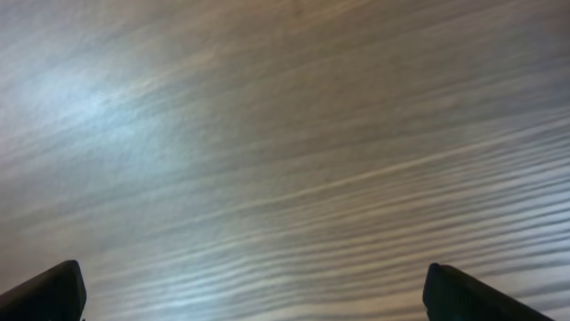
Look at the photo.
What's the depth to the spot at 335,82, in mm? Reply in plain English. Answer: From the lens, the spot at 335,82 is about 268 millimetres away.
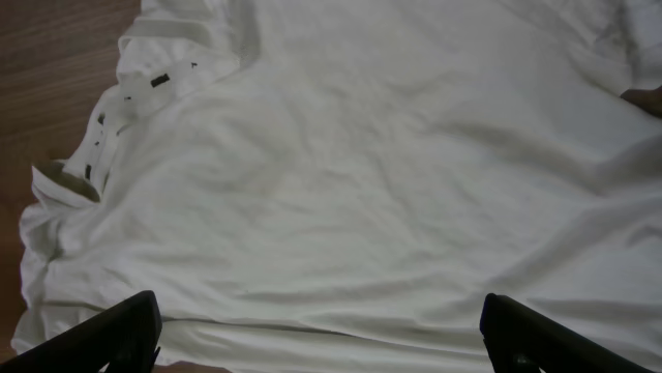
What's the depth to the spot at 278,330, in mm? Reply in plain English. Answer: From the lens, the spot at 278,330 is about 309 millimetres away.
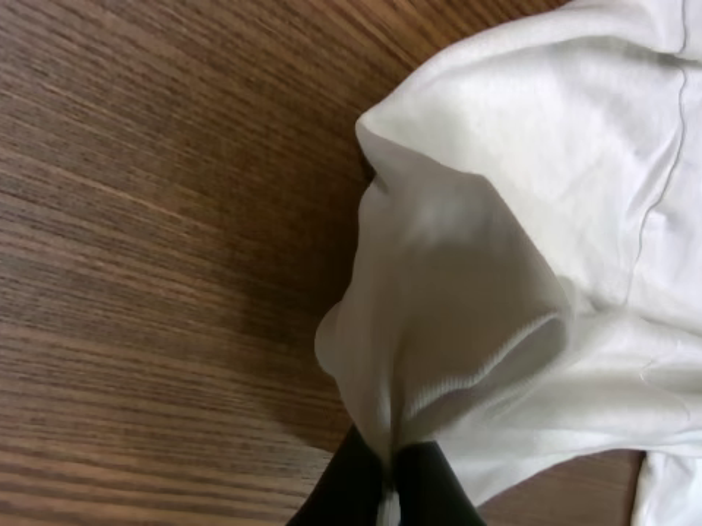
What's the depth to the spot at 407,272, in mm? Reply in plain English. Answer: From the lens, the spot at 407,272 is about 104 millimetres away.
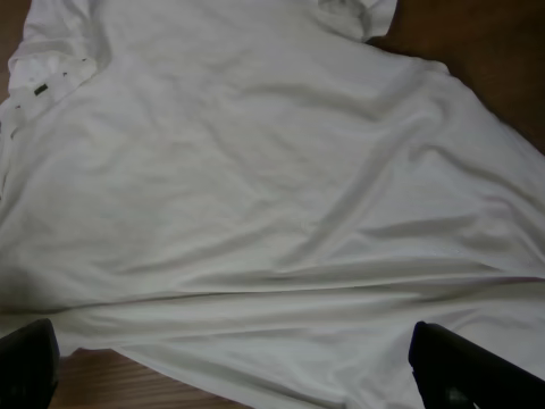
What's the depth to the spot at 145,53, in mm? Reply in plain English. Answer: From the lens, the spot at 145,53 is about 304 millimetres away.
